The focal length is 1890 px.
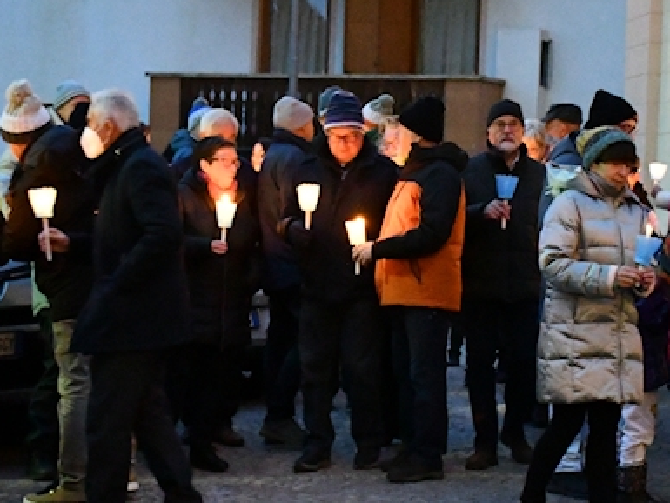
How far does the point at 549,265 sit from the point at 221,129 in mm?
3216

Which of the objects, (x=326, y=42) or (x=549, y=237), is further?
(x=326, y=42)

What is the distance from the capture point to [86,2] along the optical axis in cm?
3175

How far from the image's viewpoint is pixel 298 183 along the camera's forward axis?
34.9 feet

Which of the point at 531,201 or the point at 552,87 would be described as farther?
the point at 552,87

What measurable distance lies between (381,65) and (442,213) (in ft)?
68.7

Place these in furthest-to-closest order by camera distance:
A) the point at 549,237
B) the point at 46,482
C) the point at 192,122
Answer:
the point at 192,122 > the point at 46,482 > the point at 549,237

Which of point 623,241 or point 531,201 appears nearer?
point 623,241

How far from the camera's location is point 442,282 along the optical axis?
402 inches

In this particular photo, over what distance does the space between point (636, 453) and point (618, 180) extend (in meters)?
1.73

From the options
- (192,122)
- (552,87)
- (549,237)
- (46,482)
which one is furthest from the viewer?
(552,87)

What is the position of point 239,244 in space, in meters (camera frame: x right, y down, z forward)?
(-0.55, -0.04, 10.95)

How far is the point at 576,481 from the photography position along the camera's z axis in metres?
9.80

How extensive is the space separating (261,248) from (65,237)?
2351mm

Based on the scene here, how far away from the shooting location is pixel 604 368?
26.1 feet

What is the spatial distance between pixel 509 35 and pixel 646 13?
10453 mm

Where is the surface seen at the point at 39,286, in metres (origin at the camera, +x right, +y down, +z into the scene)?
(-1.43, 0.17, 9.29)

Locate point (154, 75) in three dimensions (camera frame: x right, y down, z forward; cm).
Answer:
(-286, -278, 3037)

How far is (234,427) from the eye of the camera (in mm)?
12523

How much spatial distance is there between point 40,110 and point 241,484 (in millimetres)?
2235

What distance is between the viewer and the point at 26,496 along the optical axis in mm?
9479

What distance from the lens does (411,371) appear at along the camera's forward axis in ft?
33.6

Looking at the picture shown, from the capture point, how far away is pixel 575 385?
7.93 meters
